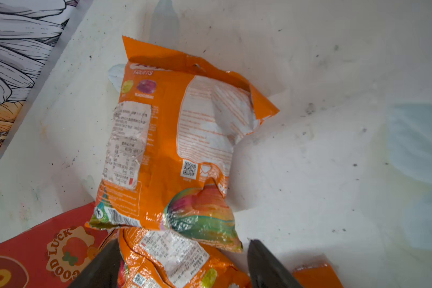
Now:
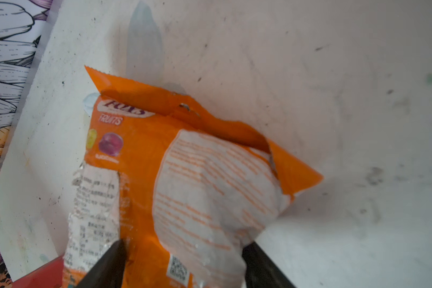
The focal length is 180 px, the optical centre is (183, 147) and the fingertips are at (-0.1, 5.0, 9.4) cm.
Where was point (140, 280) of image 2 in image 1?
[159, 181]
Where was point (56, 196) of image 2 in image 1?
[71, 159]
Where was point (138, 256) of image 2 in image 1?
[157, 168]
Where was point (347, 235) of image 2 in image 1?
[295, 150]
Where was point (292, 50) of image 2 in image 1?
[265, 31]
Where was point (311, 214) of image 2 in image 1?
[274, 139]
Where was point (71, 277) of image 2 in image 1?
[104, 189]
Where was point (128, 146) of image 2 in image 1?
[160, 86]
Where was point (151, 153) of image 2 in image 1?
[176, 89]
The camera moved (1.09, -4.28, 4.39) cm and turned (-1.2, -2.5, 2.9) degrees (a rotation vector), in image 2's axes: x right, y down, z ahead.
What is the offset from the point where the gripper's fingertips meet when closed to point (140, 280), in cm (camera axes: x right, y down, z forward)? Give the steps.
In image 1: (159, 181)
Lens distortion: small
Without the rotation = (159, 181) rotated by (1.2, 2.5, -2.9) degrees = (169, 178)
Shift in y = 178 − 280 = -102 px
Pixels from centre = 178 − 147 = 31 px
Depth = (focal length × move down − pixels from centre × move ahead) / shift = (180 × (-4.28) − 31 × 4.39) / (-102) = (-770.4 − 136.09) / (-102) = -906.49 / (-102) = 8.9 cm
Right of the camera ≈ -2.2 cm
Down from the camera ≈ 6.1 cm
From the fingertips = (right, down, depth) − fingertips = (-2.2, 6.1, 8.9) − (-0.1, 5.0, 9.4) = (-2.1, 1.1, -0.5) cm
Between the fingers? maybe
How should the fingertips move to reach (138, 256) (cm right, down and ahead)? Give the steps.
In image 1: (157, 168)
Lens distortion: small
Without the rotation = (157, 168) rotated by (1.2, 2.5, -2.9) degrees = (166, 165)
Shift in y = 165 − 256 = -91 px
Pixels from centre = 165 − 147 = 18 px
Depth = (focal length × move down − pixels from centre × move ahead) / shift = (180 × (-4.28) − 18 × 4.39) / (-91) = (-770.4 − 79.02) / (-91) = -849.42 / (-91) = 9.3 cm
Right of the camera ≈ -2.4 cm
Down from the camera ≈ 5.3 cm
From the fingertips = (right, down, depth) − fingertips = (-2.4, 5.3, 9.3) − (-0.1, 5.0, 9.4) = (-2.3, 0.3, -0.1) cm
Between the fingers? maybe
